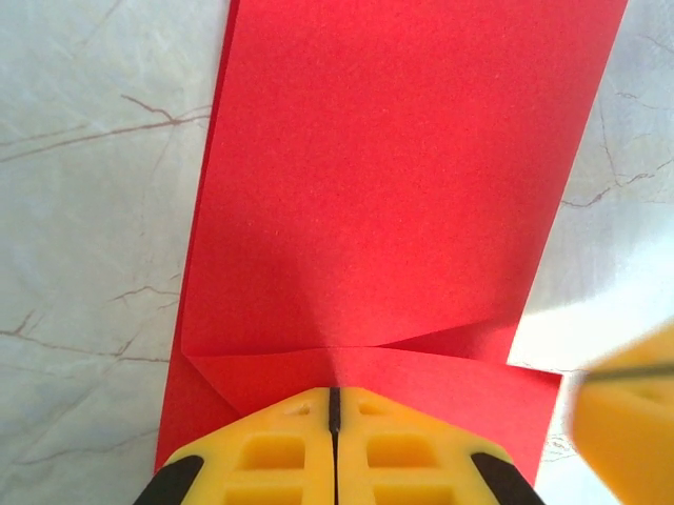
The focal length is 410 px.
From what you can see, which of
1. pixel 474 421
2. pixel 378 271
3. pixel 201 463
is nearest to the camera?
pixel 201 463

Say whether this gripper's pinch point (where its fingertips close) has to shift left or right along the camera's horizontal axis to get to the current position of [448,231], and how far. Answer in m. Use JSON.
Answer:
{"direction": "right", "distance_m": 0.027}

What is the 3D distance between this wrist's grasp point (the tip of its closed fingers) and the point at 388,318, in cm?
2.4

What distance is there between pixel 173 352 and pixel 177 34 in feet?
0.17

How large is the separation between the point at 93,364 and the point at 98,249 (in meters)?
0.02

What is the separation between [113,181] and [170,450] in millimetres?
50

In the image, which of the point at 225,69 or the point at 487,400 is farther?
the point at 487,400

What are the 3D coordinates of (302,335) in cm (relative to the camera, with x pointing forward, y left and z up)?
(8.5, 0.6, -1.7)

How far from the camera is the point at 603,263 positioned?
0.14 metres

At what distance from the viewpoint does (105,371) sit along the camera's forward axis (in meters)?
0.07

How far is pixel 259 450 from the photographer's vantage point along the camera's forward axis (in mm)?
70

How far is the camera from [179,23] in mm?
62

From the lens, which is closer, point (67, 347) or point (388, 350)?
point (67, 347)

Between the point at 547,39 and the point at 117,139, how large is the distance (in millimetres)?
100

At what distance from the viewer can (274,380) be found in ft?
0.28

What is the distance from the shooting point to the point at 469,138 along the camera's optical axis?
9.5 centimetres

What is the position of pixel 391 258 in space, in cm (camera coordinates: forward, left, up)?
(9.2, -1.3, -0.1)

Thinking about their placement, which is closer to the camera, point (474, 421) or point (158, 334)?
point (158, 334)

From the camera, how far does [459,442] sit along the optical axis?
0.07m

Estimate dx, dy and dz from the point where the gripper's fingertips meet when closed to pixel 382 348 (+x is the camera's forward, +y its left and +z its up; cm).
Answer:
(0.4, -1.1, 1.3)

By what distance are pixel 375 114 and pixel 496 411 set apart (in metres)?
0.09

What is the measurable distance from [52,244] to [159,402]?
0.03m

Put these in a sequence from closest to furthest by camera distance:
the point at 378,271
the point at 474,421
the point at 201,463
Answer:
1. the point at 201,463
2. the point at 378,271
3. the point at 474,421

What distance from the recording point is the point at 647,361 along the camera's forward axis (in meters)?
0.09

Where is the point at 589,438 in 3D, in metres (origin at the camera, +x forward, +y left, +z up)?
(0.085, -0.054, -0.038)

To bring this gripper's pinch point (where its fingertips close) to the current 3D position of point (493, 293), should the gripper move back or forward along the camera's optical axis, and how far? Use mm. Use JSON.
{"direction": "forward", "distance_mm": 20}

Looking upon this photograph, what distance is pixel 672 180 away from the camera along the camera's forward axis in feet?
0.49
